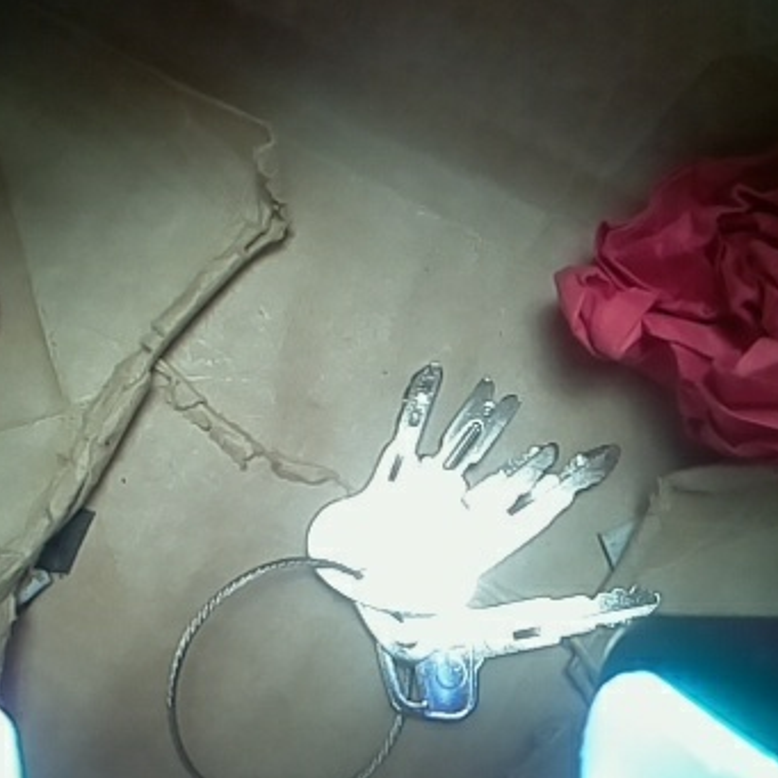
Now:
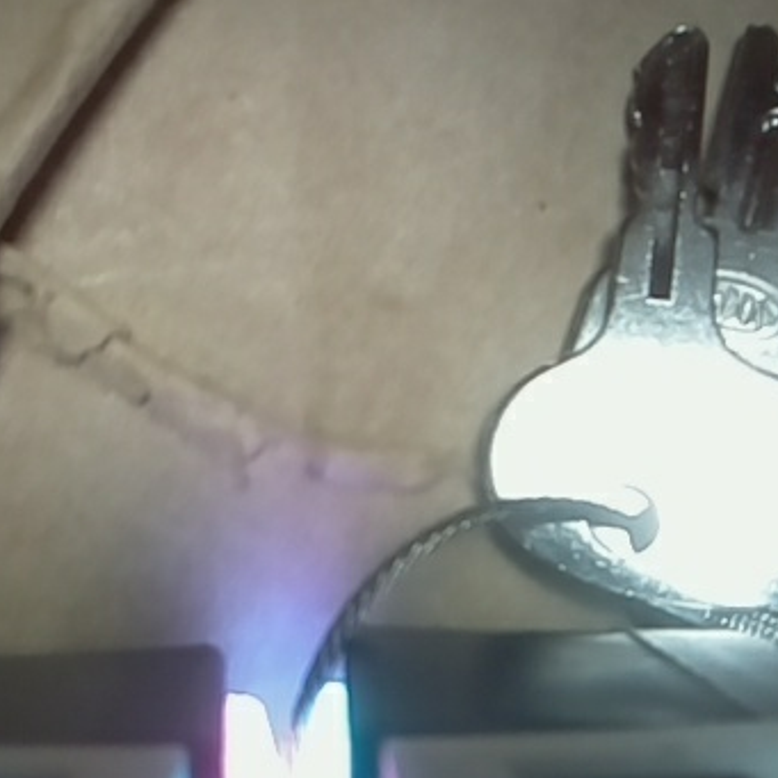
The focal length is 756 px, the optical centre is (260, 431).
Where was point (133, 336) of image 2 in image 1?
[207, 403]
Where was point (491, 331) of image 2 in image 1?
[354, 422]
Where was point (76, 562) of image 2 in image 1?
[169, 490]
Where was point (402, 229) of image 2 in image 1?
[322, 375]
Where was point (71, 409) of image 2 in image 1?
[177, 429]
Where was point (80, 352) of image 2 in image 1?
[185, 406]
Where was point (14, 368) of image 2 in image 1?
[157, 409]
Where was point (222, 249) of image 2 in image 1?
[247, 374]
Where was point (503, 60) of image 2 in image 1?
[376, 310]
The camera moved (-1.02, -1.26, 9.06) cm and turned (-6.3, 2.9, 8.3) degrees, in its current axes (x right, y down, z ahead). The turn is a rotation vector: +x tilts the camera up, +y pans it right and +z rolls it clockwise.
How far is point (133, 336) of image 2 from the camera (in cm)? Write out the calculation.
In image 1: (207, 403)
Lens distortion: small
Without the rotation = (207, 403) rotated by (6.3, -2.9, -8.3) degrees = (158, 330)
Parallax in x = 158 - 133 = 25 px
Pixels from centre = 158 - 260 = -102 px
Depth = (focal length * move right - pixels from centre * move ahead) / parallax = (756 * (-1.02) - (-102) * 9.06) / 25 = (-771.12 - (-924.12)) / 25 = 153 / 25 = 6.1 cm
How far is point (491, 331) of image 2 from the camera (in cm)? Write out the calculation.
In image 1: (354, 422)
Lens distortion: small
Without the rotation = (354, 422) rotated by (6.3, -2.9, -8.3) degrees = (308, 328)
Parallax in x = 308 - 491 = -183 px
Pixels from centre = 308 - 260 = 48 px
Depth = (focal length * move right - pixels from centre * move ahead) / parallax = (756 * (-1.02) - 48 * 9.06) / (-183) = (-771.12 - 434.88) / (-183) = -1206 / (-183) = 6.6 cm
